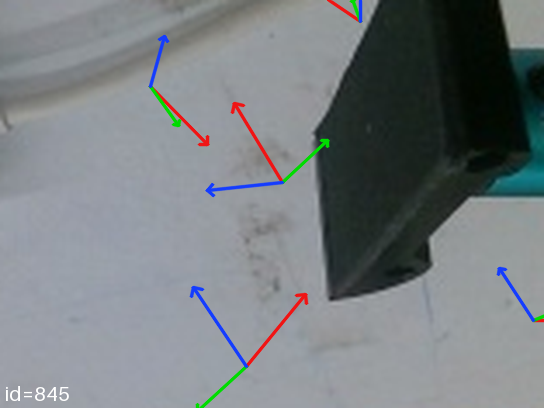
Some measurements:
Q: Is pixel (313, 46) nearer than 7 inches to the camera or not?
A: No.
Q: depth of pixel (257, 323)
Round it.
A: Around 13 inches.
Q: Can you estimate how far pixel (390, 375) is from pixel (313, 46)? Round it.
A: Around 9 inches.
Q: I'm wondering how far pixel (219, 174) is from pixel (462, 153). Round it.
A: Around 7 inches.
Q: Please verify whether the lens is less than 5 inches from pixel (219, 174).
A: No.
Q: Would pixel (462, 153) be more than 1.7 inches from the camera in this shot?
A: Yes.
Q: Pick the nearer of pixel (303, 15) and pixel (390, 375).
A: Pixel (303, 15).
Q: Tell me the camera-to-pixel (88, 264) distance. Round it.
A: Around 11 inches.
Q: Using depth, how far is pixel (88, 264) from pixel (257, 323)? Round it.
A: Around 3 inches.
